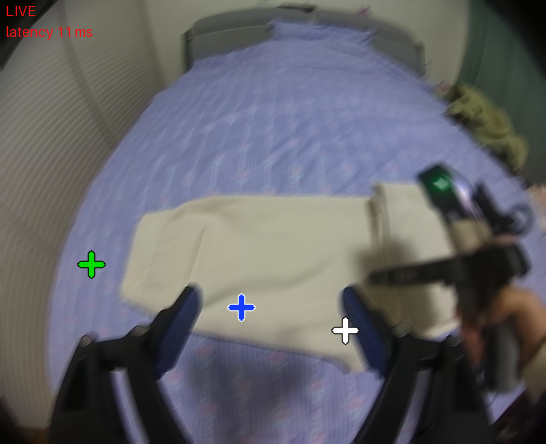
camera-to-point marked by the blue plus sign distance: 254 millimeters
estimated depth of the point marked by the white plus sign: 232 millimeters
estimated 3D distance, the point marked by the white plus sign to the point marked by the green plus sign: 472 millimeters
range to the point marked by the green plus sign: 308 millimeters
